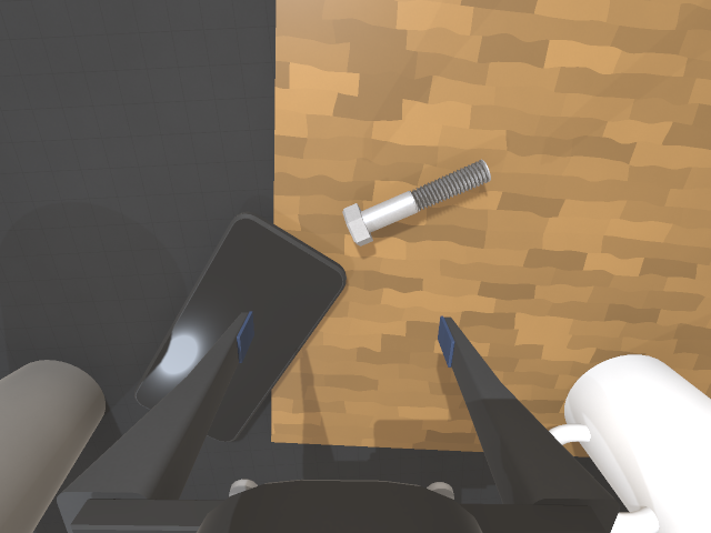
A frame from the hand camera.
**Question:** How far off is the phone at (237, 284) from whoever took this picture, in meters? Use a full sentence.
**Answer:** The phone at (237, 284) sits 0.210 m from the camera.

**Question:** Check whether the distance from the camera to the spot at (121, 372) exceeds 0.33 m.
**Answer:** No.

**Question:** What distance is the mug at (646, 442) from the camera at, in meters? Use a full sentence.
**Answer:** In camera coordinates, the mug at (646, 442) has a depth of 0.195 m.

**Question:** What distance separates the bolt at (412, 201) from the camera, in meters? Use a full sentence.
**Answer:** The image puts the bolt at (412, 201) at a depth of 0.189 m.

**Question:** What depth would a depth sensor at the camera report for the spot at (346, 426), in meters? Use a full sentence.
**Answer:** The spot at (346, 426) has a depth from the camera of 0.257 m.

